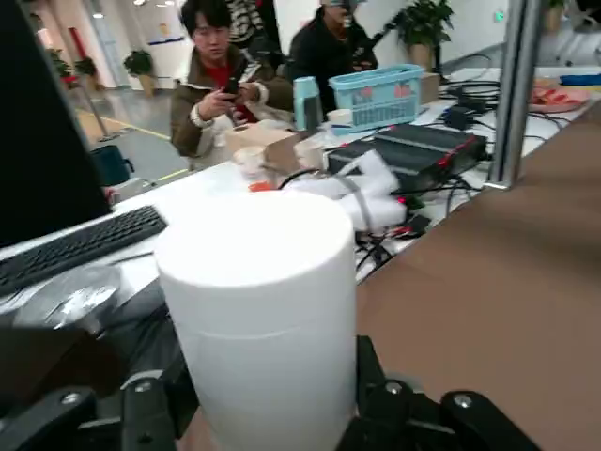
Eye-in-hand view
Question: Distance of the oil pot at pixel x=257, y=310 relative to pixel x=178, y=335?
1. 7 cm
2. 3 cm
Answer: 2.

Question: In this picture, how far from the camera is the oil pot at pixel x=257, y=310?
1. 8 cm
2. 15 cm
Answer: 1.

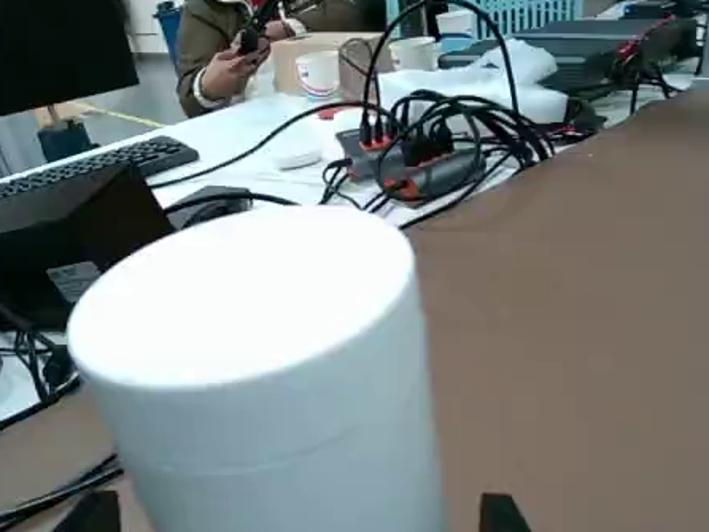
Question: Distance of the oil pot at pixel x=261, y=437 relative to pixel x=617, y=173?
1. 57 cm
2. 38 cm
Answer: 1.

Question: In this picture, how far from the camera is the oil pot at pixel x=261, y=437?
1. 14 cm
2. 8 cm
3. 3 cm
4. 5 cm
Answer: 2.

